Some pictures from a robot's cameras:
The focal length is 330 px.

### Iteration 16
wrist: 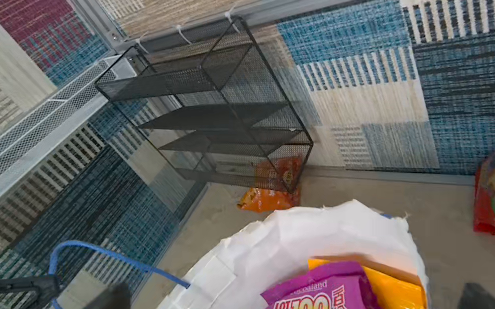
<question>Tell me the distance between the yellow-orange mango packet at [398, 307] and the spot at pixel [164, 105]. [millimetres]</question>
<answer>708 millimeters</answer>
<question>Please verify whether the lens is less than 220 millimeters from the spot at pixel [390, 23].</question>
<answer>No</answer>
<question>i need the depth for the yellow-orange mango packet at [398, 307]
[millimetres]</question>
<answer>325 millimeters</answer>
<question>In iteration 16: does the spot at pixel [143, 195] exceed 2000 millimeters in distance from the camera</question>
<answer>No</answer>
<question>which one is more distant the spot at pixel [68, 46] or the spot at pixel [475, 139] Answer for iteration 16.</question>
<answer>The spot at pixel [68, 46]</answer>

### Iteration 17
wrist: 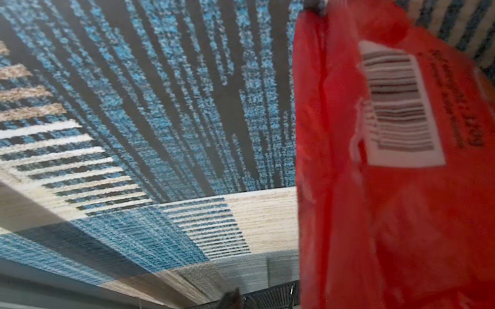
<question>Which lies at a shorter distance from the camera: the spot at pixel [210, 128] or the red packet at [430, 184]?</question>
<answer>The red packet at [430, 184]</answer>
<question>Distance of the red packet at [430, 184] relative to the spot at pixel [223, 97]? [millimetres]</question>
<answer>128 millimeters</answer>
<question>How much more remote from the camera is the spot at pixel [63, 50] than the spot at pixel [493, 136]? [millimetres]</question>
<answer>55 millimeters</answer>
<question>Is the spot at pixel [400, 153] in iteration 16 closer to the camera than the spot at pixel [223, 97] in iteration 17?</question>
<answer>No</answer>
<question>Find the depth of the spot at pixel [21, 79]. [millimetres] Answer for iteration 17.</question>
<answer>179 millimeters</answer>
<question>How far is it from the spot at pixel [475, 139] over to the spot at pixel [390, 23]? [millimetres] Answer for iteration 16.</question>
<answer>246 millimeters</answer>
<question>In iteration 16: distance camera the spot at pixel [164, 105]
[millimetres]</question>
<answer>880 millimeters</answer>
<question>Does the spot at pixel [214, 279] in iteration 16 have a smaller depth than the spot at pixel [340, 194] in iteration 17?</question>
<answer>No</answer>
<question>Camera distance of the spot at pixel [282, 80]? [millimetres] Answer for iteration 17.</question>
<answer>186 millimeters</answer>
